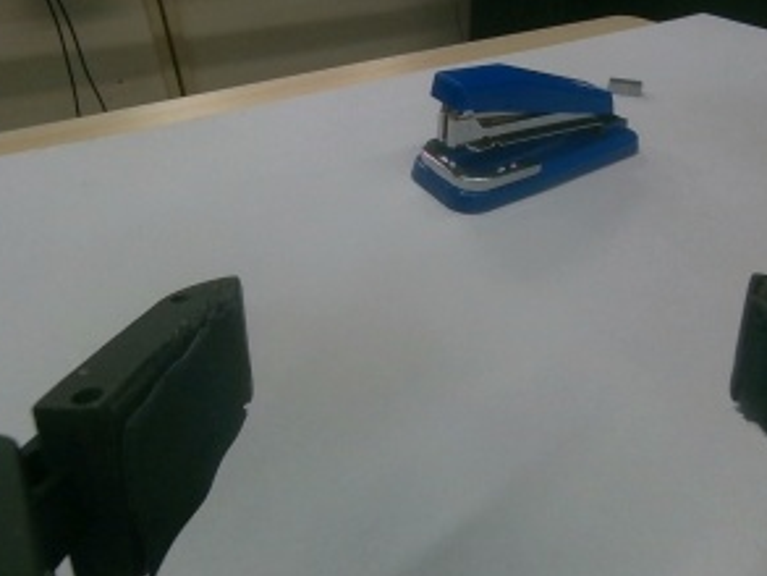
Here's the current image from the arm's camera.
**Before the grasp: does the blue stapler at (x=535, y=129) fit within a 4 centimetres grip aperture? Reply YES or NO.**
NO.

